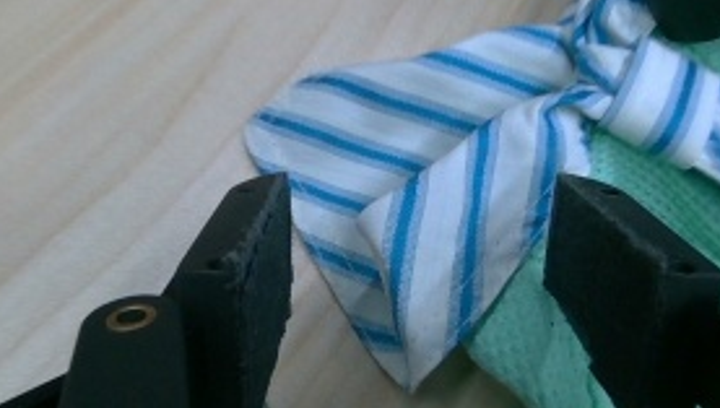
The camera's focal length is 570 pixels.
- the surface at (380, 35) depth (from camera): 16 centimetres
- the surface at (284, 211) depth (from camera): 10 centimetres
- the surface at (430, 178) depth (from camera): 12 centimetres
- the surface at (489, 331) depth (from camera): 11 centimetres
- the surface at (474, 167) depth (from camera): 12 centimetres
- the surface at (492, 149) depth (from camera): 12 centimetres
